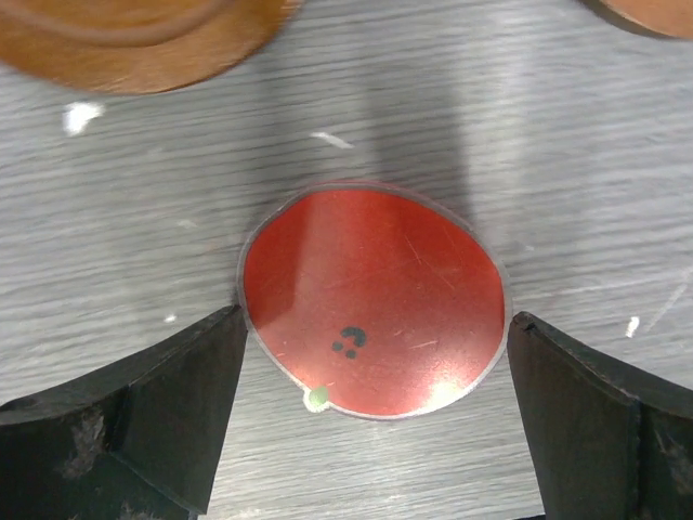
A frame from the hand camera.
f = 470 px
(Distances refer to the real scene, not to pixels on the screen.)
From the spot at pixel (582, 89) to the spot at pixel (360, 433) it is 13.9 cm.
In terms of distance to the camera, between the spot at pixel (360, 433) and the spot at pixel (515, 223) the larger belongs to the spot at pixel (360, 433).
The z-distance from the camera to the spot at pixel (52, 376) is 16.3 cm.
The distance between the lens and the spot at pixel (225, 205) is 13.9 cm.
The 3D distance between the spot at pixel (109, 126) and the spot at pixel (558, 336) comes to 12.9 cm.
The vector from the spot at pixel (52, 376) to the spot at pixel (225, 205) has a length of 8.7 cm.
